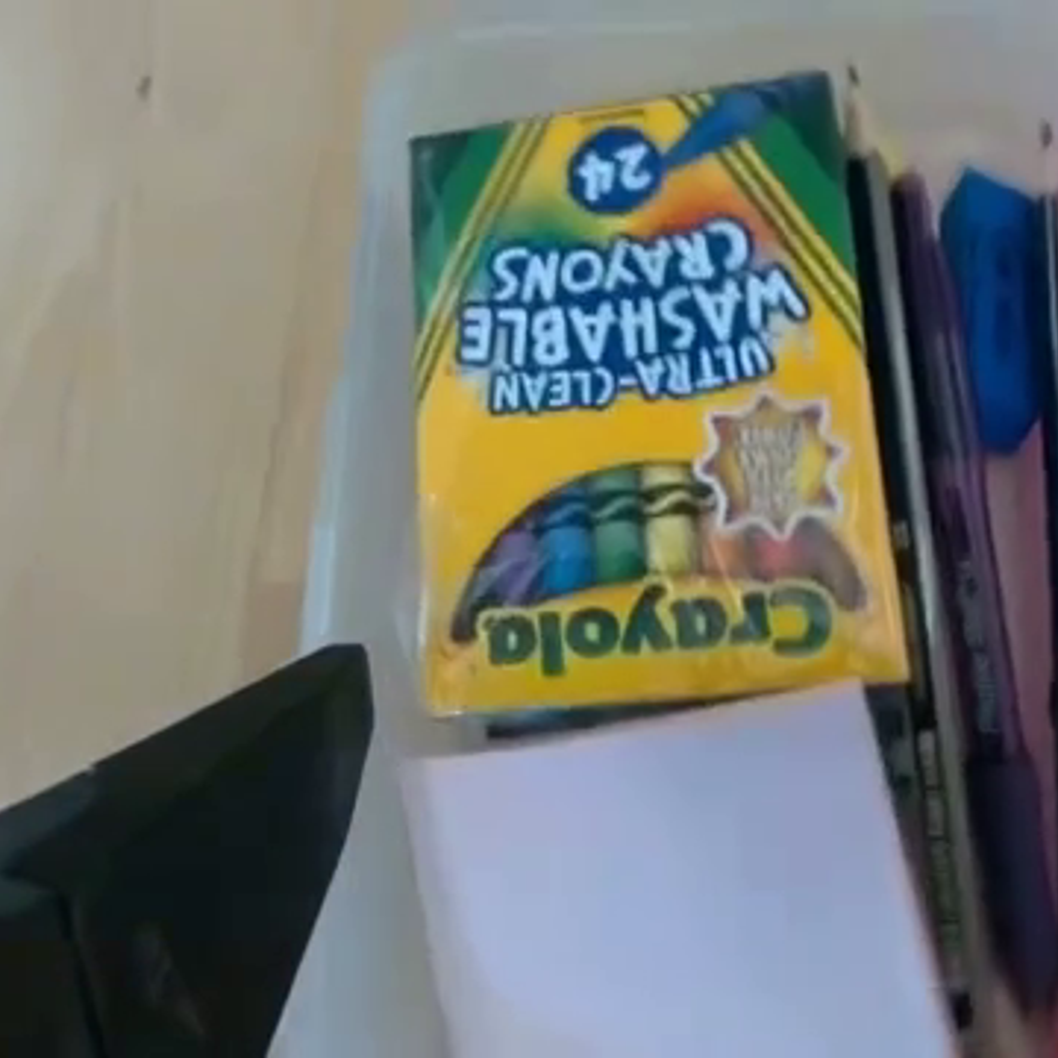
Is the yellow-green crayon box at column 648, row 412 to the left or right of the blue eraser in the image?
Answer: left
Fingers open to 40 millimeters. Is the yellow-green crayon box at column 648, row 412 too wide for them? Write 1 for yes and 0 for no.
Answer: 1
Starting at the yellow-green crayon box at column 648, row 412 in the picture, would you move down or up to reach the blue eraser?
Answer: up
